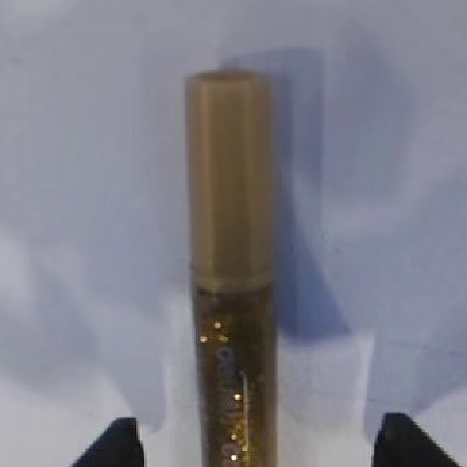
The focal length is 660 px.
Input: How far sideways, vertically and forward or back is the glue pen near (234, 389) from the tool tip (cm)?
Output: left: 0.4 centimeters, then up: 1.1 centimeters, then back: 0.2 centimeters
